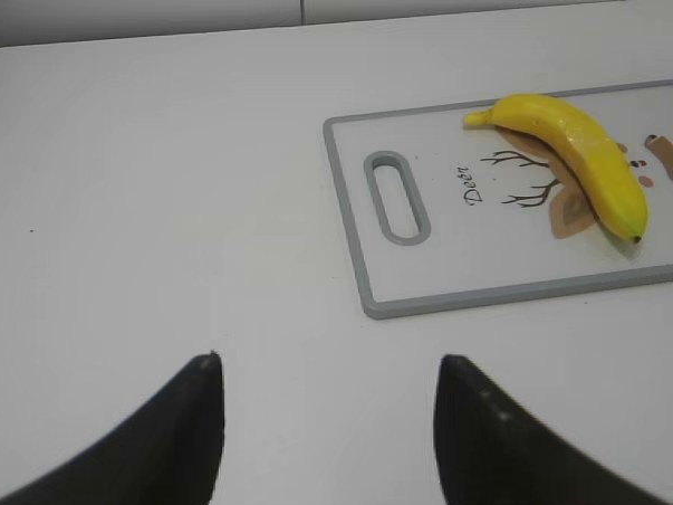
[request] What distance along the pointing axis separates the jaws from the slot handle at (396, 197) in millimeters? Leave out the unit.
[reply] 355
[request] What is the lateral distance, with direction, from the gripper tips to the slot handle at (396, 197) in millimeters? Leave out the unit. Positive means right.
[reply] +62
[request] Is the cutting board at (349, 202) at a distance of less than 700 mm from the tips of the gripper fingers? Write 1 for yes and 0 for no.
[reply] 1
